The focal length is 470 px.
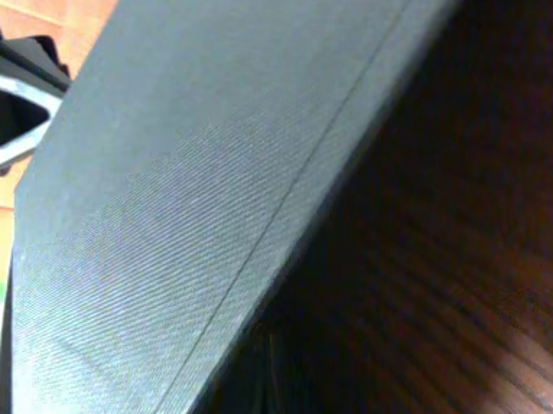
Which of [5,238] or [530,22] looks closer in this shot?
[530,22]

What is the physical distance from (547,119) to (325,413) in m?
0.101

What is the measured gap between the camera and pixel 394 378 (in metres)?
0.122

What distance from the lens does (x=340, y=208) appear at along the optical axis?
0.476 feet

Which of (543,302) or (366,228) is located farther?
(366,228)

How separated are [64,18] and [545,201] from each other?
0.930 m

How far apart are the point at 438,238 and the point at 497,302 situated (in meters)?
0.020

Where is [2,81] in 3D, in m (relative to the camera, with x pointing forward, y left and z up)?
(0.234, 0.141, 0.065)

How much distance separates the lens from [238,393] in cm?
6.8

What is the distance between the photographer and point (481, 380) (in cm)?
10.1

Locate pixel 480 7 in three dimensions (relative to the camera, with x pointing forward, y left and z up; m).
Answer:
(0.109, -0.047, 0.046)

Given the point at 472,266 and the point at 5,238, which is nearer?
the point at 472,266

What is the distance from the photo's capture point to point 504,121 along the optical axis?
0.335ft

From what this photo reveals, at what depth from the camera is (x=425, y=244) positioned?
0.384 feet

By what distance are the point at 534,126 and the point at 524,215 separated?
18mm

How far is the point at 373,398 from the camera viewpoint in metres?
0.127

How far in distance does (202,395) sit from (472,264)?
64 mm

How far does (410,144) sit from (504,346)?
0.053m

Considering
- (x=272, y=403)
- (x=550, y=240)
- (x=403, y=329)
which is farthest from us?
(x=403, y=329)

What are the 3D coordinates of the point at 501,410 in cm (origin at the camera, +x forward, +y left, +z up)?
(9.7, -4.6, -4.2)

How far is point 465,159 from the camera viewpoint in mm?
109

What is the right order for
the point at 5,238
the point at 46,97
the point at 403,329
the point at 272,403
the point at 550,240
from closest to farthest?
1. the point at 272,403
2. the point at 550,240
3. the point at 403,329
4. the point at 46,97
5. the point at 5,238

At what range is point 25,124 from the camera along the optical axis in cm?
25.8
